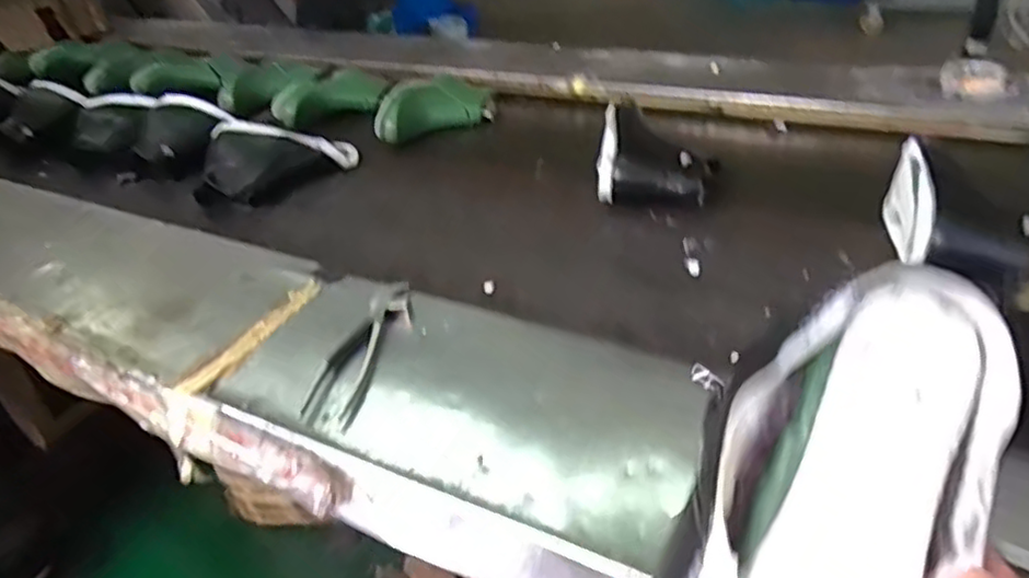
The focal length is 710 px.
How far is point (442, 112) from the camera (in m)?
1.184
